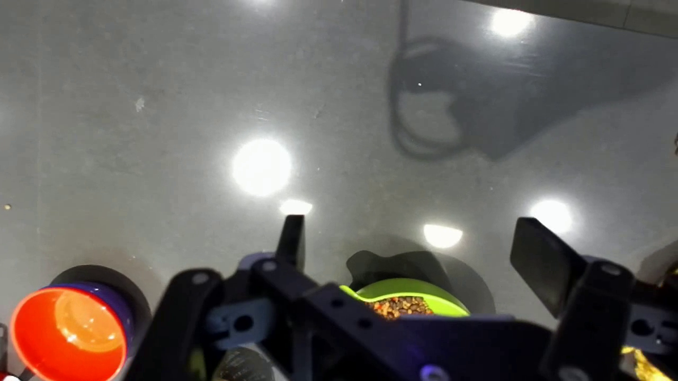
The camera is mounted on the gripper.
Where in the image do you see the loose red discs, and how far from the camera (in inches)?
I don't see any loose red discs in this image.
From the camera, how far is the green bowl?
Estimated at 16.5 inches.
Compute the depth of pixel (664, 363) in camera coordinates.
Maybe 4.4 inches.
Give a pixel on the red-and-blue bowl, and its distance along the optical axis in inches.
(37, 328), 18.9 inches
